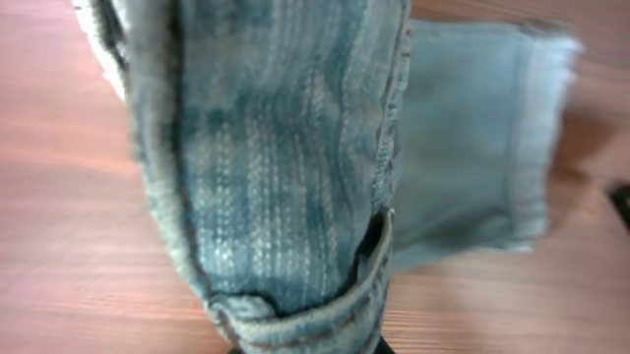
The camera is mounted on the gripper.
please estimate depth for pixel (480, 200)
~30.7 cm.

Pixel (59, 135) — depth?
~24.1 cm.

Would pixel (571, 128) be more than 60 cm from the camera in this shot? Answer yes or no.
No.

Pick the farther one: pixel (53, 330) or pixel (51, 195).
Pixel (53, 330).

